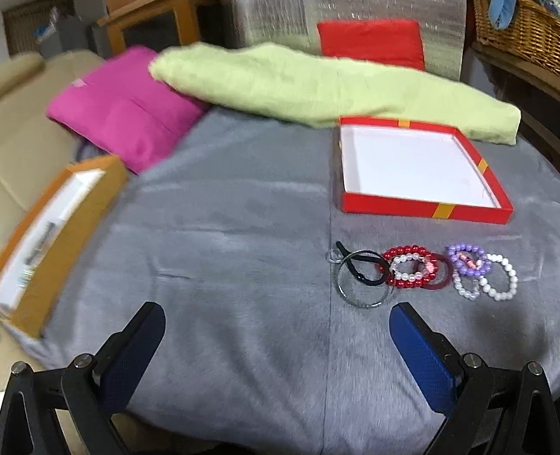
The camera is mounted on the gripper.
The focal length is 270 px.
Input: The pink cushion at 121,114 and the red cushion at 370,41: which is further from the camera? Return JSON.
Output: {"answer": "red cushion"}
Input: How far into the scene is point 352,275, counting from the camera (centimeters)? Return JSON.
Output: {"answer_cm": 27}
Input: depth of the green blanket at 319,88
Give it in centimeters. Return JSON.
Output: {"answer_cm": 50}
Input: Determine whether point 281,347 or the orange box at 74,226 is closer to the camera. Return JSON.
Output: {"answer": "point 281,347"}
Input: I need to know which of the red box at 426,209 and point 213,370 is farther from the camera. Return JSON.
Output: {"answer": "red box at 426,209"}
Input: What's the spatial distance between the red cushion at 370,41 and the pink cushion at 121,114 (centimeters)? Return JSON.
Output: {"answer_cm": 89}
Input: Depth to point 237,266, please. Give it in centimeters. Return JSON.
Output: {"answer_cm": 29}
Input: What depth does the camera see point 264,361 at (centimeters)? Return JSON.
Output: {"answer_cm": 22}
